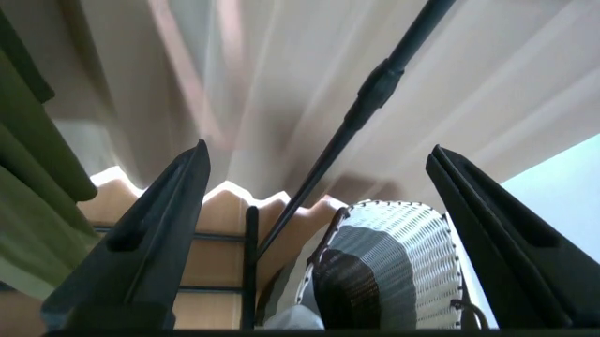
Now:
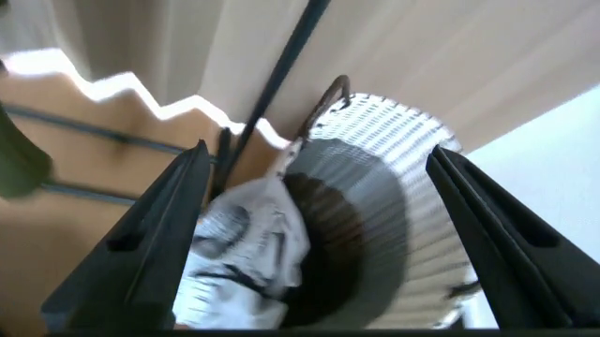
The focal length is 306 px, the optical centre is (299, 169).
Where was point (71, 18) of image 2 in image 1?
[126, 147]
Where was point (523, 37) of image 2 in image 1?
[495, 124]
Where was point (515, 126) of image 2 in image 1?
[507, 181]
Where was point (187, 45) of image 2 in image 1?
[214, 150]
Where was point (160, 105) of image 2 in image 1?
hidden
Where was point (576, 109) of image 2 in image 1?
[556, 170]
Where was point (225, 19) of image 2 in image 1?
[244, 132]
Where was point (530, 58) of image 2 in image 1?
[505, 136]
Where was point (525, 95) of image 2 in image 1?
[509, 160]
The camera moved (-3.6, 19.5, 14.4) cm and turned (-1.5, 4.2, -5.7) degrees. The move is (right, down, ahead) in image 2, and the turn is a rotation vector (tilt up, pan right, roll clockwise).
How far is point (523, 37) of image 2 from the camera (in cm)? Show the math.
Same point in image 1: (495, 124)
Lens distortion: small
Without the rotation = (495, 124) rotated by (1.5, -4.2, 5.7) degrees = (469, 136)
Parallax in y = 136 - 37 = 99 px
Pixels from centre = 136 - 169 = -33 px
Depth = (focal length * move down - pixels from centre * move ahead) / parallax = (306 * 19.5 - (-33) * 14.4) / 99 = (5967 - (-475.2)) / 99 = 6442.2 / 99 = 65.1 cm
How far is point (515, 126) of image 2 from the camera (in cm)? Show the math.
Same point in image 1: (507, 181)
Lens distortion: small
Without the rotation = (507, 181) rotated by (1.5, -4.2, 5.7) degrees = (474, 191)
Parallax in y = 191 - 126 = 65 px
Pixels from centre = 191 - 169 = 22 px
Depth = (focal length * move down - pixels from centre * move ahead) / parallax = (306 * 19.5 - 22 * 14.4) / 65 = (5967 - 316.8) / 65 = 5650.2 / 65 = 86.9 cm
